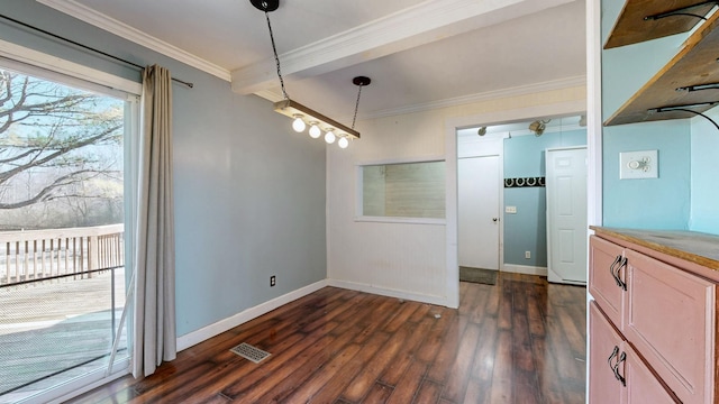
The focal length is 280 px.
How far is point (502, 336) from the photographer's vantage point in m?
2.64

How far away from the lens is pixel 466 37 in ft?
6.88

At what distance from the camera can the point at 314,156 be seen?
396cm

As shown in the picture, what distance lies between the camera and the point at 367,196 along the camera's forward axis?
160 inches

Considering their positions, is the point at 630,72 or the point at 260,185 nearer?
the point at 630,72

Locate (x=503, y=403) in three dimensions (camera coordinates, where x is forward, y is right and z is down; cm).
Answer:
(176, 90, 126)

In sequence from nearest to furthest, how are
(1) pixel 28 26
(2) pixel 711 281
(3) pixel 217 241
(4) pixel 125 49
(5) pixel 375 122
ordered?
1. (2) pixel 711 281
2. (1) pixel 28 26
3. (4) pixel 125 49
4. (3) pixel 217 241
5. (5) pixel 375 122

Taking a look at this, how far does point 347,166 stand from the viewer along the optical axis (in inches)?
161

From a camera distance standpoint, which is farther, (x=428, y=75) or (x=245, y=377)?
(x=428, y=75)

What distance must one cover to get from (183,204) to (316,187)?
1.84 meters

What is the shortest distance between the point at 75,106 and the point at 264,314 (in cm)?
241

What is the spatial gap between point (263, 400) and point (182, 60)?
2.68 metres

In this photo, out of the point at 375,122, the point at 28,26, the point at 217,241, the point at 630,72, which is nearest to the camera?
the point at 630,72

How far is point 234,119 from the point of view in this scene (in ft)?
9.30

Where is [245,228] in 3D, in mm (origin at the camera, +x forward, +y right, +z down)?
(2953, -1191, 276)

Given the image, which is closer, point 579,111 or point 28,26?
point 28,26

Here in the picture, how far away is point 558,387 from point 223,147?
3.31 metres

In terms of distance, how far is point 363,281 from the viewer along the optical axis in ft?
13.0

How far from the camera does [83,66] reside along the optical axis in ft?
6.05

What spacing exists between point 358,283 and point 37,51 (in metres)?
3.63

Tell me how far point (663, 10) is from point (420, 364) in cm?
234

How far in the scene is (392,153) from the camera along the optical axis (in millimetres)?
3775

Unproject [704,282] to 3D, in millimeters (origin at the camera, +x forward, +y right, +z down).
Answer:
(551, 673, 157)
